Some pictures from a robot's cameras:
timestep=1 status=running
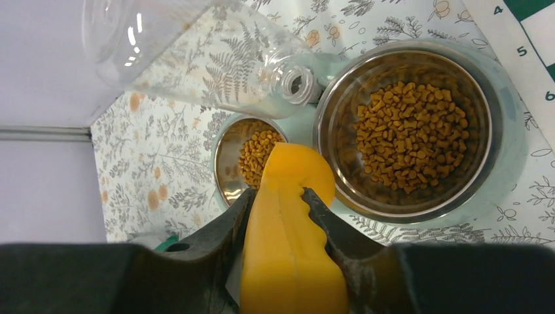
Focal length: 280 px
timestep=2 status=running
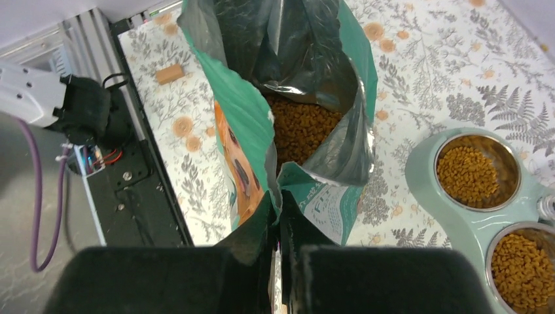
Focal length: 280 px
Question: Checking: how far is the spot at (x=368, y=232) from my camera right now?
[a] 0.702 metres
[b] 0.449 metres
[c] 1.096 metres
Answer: [b]

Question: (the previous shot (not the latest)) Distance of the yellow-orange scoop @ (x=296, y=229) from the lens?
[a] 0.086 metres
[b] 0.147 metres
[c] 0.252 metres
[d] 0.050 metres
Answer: [a]

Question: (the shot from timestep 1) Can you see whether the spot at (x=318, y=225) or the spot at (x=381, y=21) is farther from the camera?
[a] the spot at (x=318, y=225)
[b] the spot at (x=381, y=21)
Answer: [b]

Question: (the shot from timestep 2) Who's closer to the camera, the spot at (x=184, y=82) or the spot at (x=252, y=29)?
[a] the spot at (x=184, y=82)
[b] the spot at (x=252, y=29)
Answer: [b]

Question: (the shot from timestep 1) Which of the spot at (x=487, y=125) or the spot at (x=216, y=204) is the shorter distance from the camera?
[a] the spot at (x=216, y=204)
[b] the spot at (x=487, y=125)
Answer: [b]

